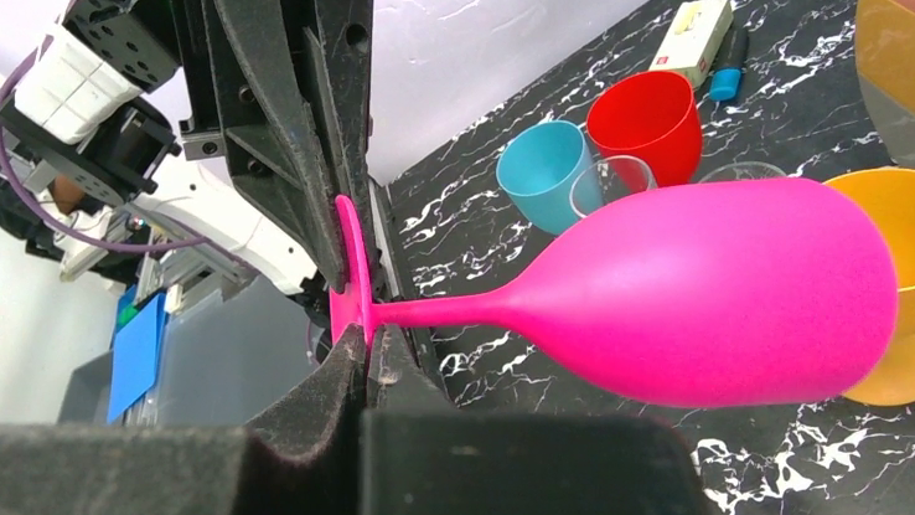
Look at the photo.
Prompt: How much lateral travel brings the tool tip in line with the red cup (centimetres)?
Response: right 22.8

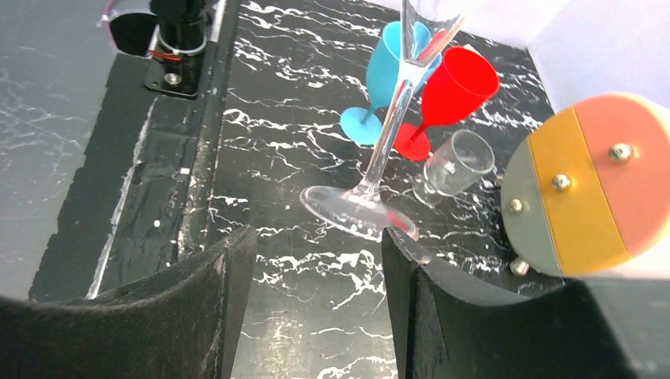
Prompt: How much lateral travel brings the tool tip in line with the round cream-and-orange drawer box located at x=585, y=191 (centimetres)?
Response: right 31.9

